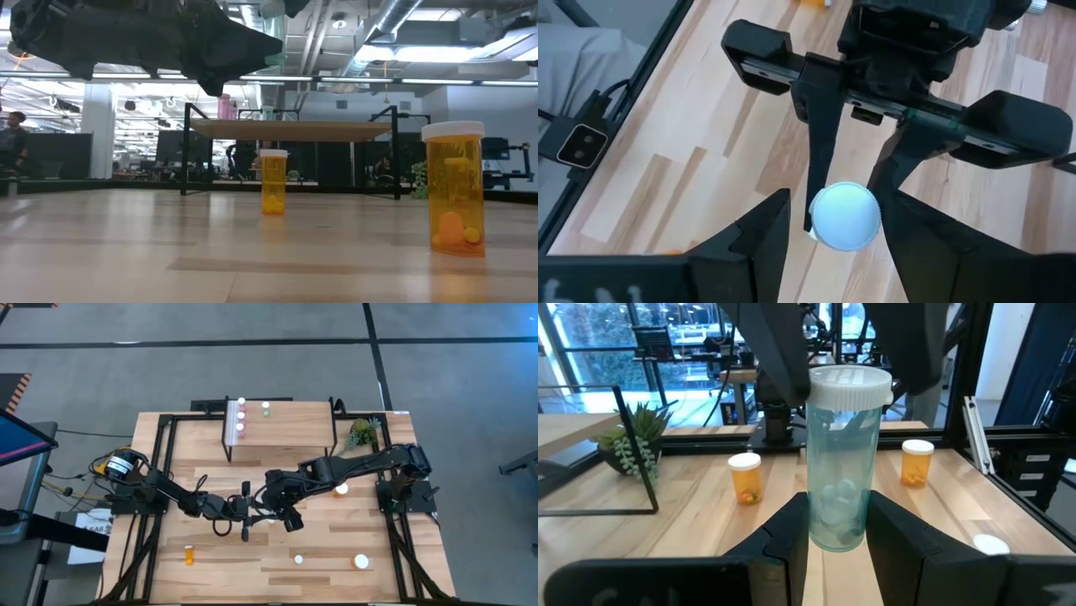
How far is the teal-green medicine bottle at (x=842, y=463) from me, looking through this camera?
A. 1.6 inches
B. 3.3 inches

B

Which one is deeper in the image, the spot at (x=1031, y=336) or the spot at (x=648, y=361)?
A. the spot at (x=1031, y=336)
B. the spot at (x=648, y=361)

B

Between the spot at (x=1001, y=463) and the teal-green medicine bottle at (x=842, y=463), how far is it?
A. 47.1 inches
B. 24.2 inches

B

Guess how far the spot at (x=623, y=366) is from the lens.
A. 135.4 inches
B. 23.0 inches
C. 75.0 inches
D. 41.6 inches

A

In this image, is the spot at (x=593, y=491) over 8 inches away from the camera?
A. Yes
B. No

A

